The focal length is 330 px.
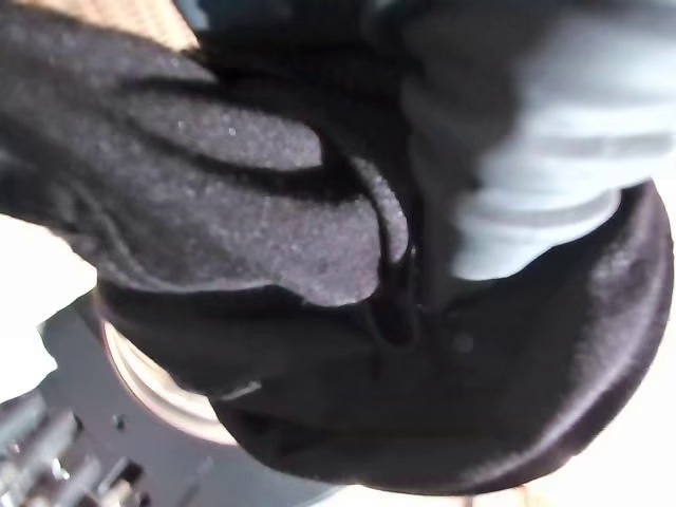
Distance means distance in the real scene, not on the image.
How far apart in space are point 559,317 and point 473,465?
0.125ft

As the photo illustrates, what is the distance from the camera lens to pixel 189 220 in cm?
6.7

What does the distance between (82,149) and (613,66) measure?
88mm

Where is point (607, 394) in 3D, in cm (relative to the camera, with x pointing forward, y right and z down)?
(6.5, 5.2, 2.4)

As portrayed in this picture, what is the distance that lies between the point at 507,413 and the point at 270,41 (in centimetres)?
9.7

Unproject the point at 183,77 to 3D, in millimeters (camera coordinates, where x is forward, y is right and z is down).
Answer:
(64, -31, -37)

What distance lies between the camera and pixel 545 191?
0.059m

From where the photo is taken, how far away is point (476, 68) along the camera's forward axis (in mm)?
55

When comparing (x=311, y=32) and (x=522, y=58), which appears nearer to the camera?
(x=522, y=58)

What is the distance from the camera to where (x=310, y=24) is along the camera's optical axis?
0.227 feet

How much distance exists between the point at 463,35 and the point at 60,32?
6.3 centimetres

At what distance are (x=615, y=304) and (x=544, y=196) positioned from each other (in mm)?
27

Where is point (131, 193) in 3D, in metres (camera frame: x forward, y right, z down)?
(0.069, -0.044, -0.016)

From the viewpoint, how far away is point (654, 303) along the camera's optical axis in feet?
0.217

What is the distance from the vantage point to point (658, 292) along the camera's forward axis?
6.7 centimetres

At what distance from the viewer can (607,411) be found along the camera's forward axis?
6.6 centimetres

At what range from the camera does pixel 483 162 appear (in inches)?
2.36

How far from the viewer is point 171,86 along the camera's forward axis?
0.063m
